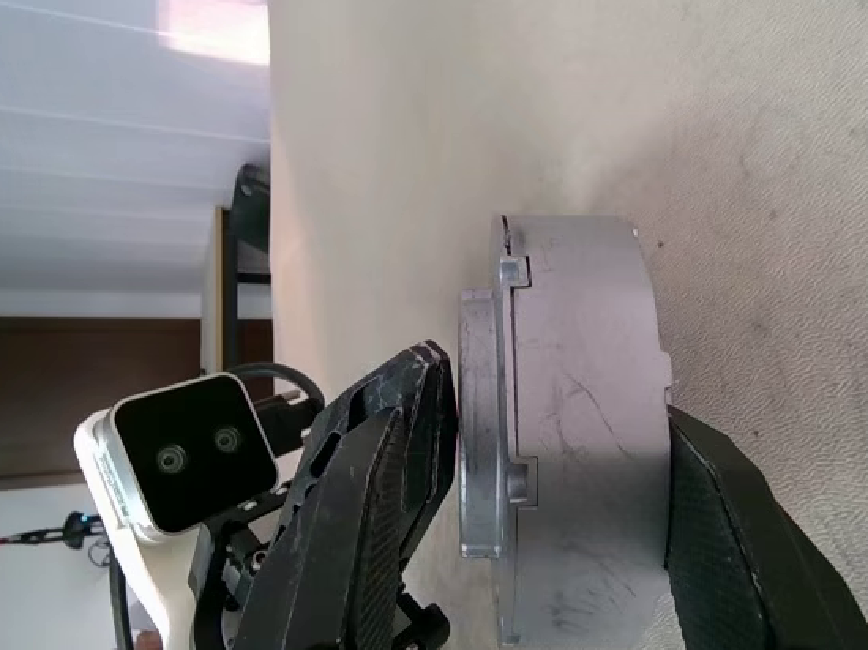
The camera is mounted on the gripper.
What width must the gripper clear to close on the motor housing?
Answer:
0.030 m.
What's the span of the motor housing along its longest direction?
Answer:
0.067 m.
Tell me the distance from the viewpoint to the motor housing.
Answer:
0.082 m.
